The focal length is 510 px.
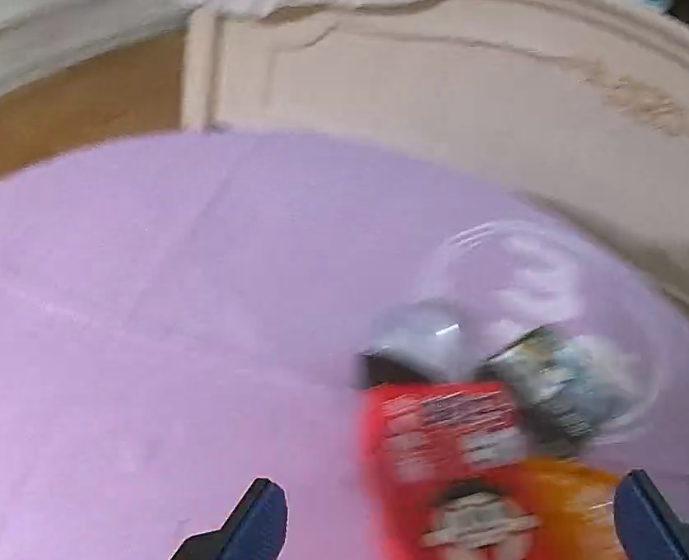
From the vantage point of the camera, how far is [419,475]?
14.5 cm

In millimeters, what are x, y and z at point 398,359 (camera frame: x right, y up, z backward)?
(22, -32, -205)

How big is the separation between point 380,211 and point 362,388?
12.4 centimetres

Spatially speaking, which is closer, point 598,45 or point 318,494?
point 318,494

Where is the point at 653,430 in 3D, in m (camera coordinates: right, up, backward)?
(0.151, -0.072, -0.208)

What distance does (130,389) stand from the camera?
0.625 feet

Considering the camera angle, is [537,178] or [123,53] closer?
[537,178]

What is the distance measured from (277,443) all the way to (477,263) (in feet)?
0.51

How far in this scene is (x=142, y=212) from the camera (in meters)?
0.27

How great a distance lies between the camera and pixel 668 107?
0.72m

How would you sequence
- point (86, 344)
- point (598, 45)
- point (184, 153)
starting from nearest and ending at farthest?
point (86, 344), point (184, 153), point (598, 45)

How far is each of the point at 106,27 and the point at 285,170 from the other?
2.20m

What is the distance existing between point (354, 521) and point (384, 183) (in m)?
0.21

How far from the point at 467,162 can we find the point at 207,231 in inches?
32.27

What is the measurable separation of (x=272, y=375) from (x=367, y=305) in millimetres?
62

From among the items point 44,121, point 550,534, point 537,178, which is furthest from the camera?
point 44,121

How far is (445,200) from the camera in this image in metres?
0.32

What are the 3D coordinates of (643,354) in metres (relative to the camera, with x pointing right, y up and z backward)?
(0.165, -0.039, -0.244)

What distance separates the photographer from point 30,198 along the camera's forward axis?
0.26 m

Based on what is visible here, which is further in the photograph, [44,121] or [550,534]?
[44,121]

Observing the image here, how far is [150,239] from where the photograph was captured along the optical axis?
0.25m

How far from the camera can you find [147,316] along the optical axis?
21.8 centimetres

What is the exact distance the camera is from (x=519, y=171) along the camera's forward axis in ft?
3.10
